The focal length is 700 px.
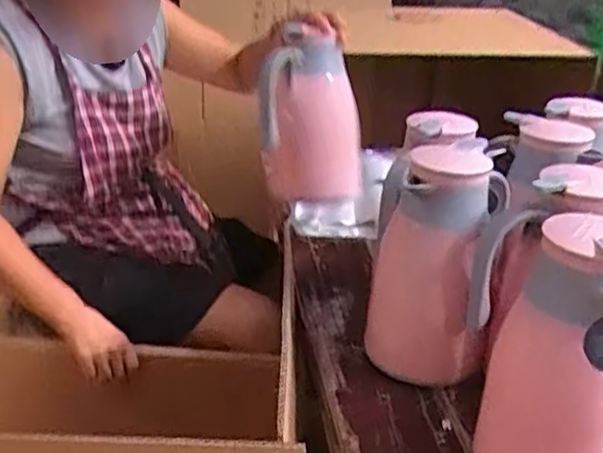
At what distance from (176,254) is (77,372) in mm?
297

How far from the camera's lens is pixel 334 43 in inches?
37.43

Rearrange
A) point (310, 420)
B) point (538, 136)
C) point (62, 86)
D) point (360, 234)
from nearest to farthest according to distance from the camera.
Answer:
point (538, 136), point (310, 420), point (360, 234), point (62, 86)

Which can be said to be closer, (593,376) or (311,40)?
(593,376)

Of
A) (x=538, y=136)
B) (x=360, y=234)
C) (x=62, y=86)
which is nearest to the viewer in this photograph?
(x=538, y=136)

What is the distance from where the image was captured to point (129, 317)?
1388 millimetres

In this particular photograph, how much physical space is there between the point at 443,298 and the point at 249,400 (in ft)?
1.79

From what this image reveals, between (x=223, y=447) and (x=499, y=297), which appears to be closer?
(x=223, y=447)

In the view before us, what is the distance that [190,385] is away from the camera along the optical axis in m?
1.18

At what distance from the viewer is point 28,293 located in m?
1.16

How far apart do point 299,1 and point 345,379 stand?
149.0cm

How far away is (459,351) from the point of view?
78.1cm

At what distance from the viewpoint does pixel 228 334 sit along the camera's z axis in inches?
51.87

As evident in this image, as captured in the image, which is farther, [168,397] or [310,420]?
[168,397]

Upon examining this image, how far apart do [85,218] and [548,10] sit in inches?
62.69

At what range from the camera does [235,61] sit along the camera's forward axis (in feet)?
4.36

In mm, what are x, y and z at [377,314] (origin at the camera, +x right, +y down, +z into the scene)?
(88, 101, 806)

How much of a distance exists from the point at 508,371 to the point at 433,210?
0.19 metres

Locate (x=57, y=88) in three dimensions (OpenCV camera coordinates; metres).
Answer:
(-0.463, -0.262, 1.344)

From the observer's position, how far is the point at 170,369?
3.777 ft

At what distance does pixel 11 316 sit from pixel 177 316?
315 millimetres

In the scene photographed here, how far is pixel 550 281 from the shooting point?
1.871 ft

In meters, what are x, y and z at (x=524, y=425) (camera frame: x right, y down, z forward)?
(0.199, 0.178, 0.626)
